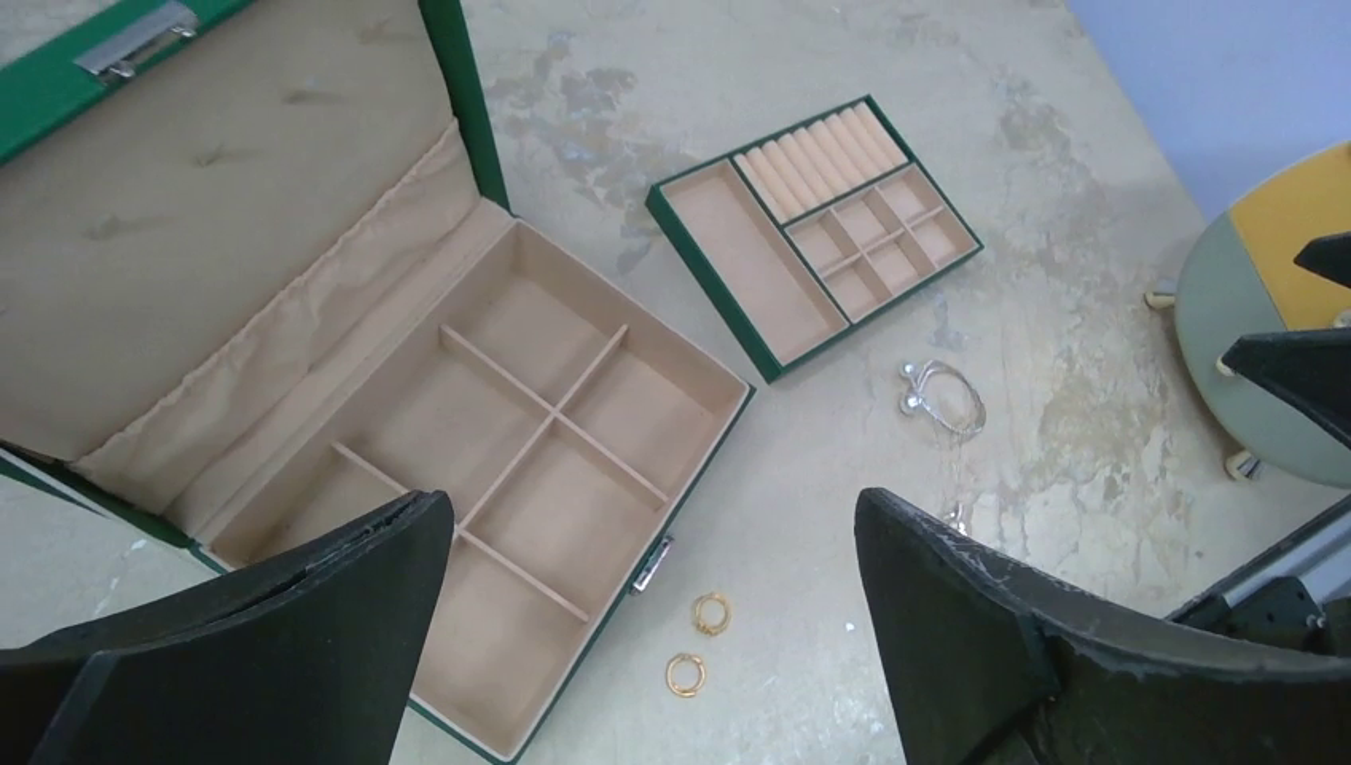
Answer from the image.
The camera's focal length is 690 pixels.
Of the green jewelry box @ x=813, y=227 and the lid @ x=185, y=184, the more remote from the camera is the green jewelry box.
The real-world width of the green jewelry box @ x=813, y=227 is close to 15 cm.
